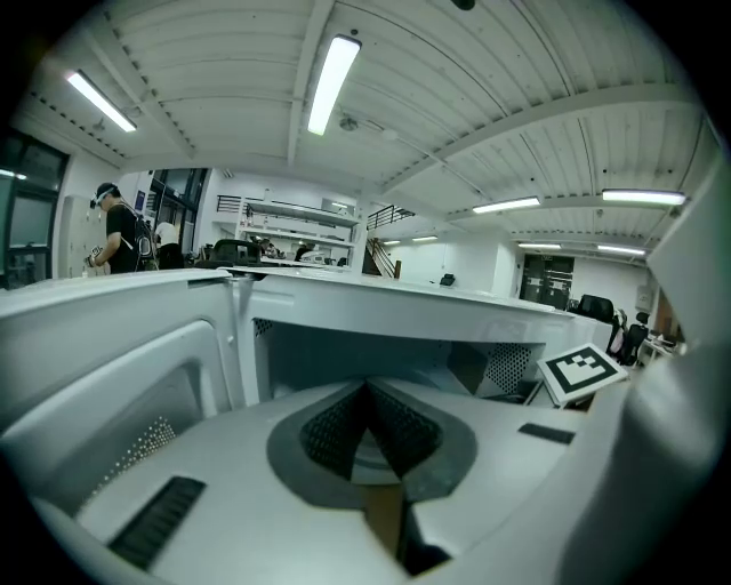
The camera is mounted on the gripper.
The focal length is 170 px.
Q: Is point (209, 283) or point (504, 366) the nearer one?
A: point (209, 283)
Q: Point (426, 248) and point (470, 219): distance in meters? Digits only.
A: 1.82
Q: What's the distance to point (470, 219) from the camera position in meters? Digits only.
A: 4.15
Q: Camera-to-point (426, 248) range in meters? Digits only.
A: 5.74
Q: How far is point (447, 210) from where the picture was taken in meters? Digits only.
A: 4.11
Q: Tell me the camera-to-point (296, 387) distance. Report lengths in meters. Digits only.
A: 0.26
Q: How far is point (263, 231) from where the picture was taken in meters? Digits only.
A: 2.26
